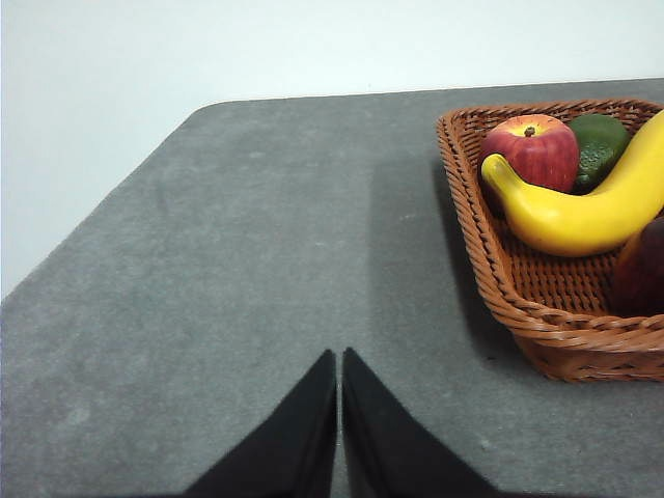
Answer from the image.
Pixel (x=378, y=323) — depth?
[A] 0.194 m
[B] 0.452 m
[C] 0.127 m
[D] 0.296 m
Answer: D
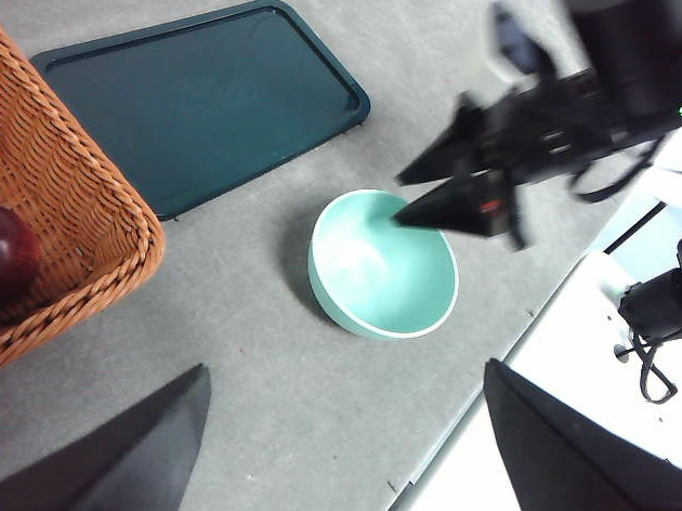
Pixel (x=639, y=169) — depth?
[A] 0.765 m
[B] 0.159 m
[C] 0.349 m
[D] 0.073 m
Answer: C
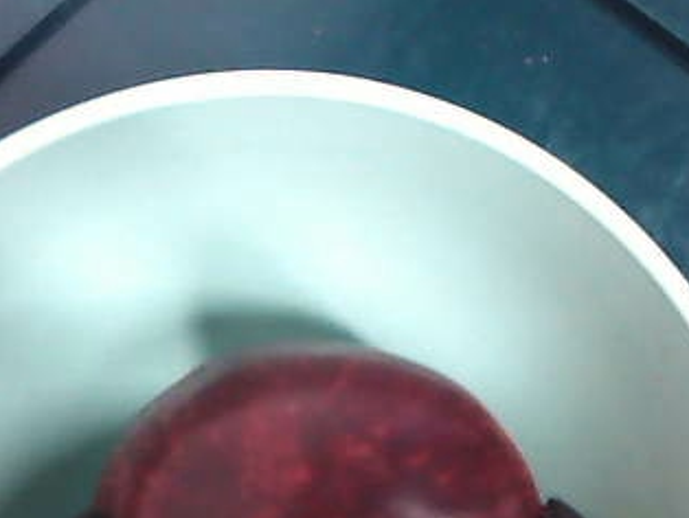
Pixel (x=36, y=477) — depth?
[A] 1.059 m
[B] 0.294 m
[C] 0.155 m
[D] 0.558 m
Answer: C
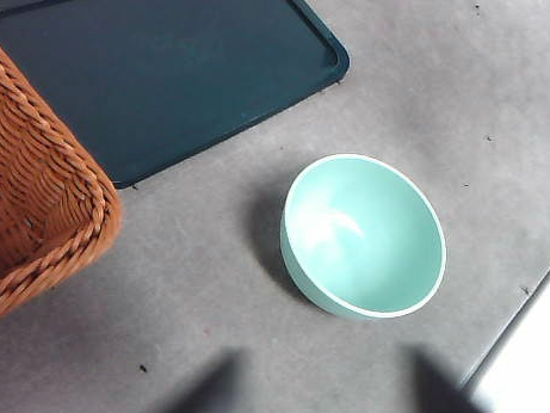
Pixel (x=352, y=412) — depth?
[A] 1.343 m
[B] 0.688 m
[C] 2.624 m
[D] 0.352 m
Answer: D
